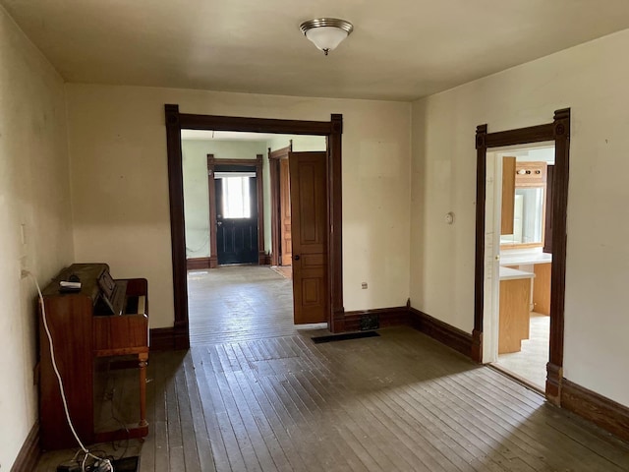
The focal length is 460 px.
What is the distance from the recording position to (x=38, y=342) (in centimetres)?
281

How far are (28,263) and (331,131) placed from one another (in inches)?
125

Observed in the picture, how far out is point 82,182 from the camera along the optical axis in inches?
166

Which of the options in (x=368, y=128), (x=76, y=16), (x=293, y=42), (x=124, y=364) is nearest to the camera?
(x=76, y=16)

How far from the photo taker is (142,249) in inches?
175

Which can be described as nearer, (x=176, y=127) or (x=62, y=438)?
(x=62, y=438)

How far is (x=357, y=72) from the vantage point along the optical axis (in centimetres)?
381

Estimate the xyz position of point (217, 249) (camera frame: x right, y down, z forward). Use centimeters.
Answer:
(-208, 28, 977)

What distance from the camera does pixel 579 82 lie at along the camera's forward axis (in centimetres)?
312

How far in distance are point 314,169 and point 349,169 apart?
44cm

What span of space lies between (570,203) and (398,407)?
6.26 feet

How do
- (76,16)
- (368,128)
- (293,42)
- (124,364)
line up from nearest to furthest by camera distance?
(76,16) < (293,42) < (124,364) < (368,128)

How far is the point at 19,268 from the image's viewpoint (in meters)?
2.55

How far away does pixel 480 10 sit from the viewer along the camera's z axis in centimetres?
251

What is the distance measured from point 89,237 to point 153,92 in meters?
1.49

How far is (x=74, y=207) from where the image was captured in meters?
4.20

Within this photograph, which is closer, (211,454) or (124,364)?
(211,454)

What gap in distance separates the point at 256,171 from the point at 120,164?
18.4ft

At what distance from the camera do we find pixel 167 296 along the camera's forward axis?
14.9 ft

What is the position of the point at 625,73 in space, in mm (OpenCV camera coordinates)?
(1920, -1004, 2811)

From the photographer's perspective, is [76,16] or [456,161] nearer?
[76,16]

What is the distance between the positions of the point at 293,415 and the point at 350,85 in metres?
2.93

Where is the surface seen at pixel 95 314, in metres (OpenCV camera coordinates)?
(-1.42, 0.51, 2.96)
